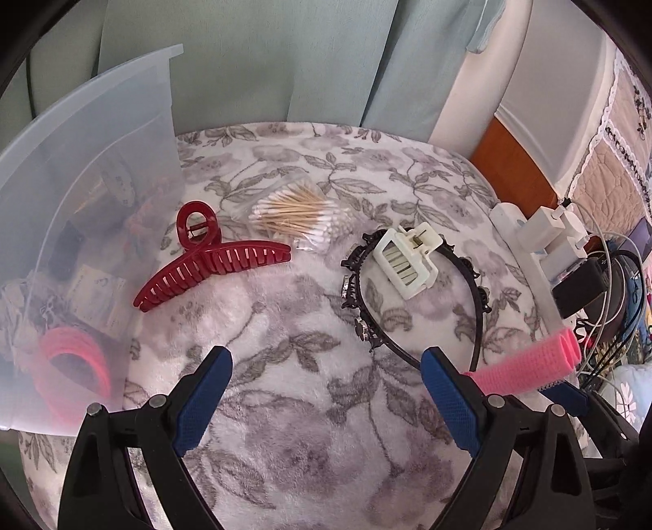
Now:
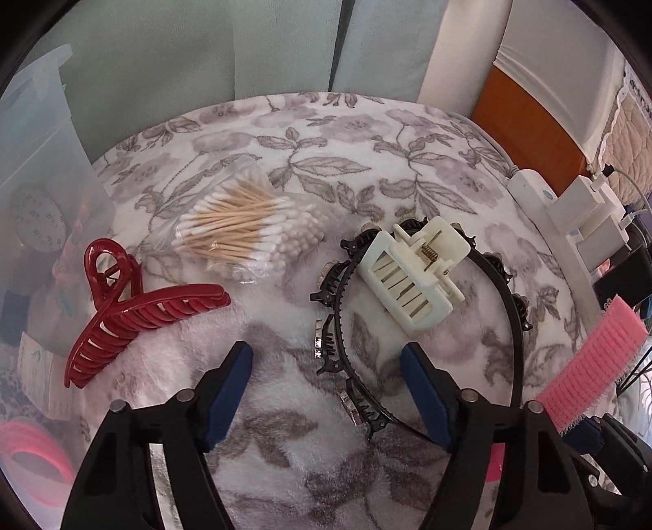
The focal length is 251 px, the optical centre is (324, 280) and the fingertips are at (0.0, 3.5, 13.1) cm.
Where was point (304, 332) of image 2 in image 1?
[335, 285]
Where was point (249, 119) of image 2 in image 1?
[297, 140]
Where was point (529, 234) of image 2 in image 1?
[500, 250]
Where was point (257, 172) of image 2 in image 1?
[310, 182]
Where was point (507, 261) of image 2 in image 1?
[478, 265]
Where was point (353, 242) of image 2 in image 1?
[371, 235]
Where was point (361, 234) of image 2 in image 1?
[376, 231]
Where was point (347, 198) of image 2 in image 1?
[368, 209]
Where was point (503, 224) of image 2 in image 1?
[479, 240]
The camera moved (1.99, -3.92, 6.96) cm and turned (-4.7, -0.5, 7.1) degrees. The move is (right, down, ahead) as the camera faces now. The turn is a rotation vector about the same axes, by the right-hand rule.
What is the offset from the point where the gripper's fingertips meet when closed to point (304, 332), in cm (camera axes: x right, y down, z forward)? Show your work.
Match in image 1: (335, 285)
Lens distortion: small
With the camera's turn undone = (335, 285) rotated by (4.7, 0.5, -7.1) degrees = (336, 263)
Disparity in y = 263 − 332 = -69 px
Pixels from centre = 263 − 280 = -17 px
Depth = (focal length × move down − pixels from centre × move ahead) ÷ disparity = (251 × (-3.92) − (-17) × 6.96) ÷ (-69) = (-983.92 − (-118.32)) ÷ (-69) = -865.6 ÷ (-69) = 12.5 cm
Right of the camera = (x − centre x) × depth ÷ focal length = (304 − 324) × 12.5 ÷ 251 = -1.0 cm
Down from the camera = (y − centre y) × depth ÷ focal length = (332 − 280) × 12.5 ÷ 251 = 2.6 cm
From the fingertips = (right, down, depth) − fingertips = (-1.0, 2.6, 12.5) − (0.0, 3.5, 13.1) = (-1.0, -0.9, -0.6) cm
Between the fingers? yes
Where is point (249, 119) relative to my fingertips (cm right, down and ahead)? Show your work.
Match in image 1: (297, 140)
Lens distortion: too large to triangulate
Depth by eye ≈ 21.7 cm
Right of the camera ≈ -7.9 cm
Down from the camera ≈ -17.0 cm
From the fingertips = (right, down, depth) − fingertips = (-7.9, -17.0, 21.7) − (0.0, 3.5, 13.1) = (-7.9, -20.5, 8.6) cm
Between the fingers? no
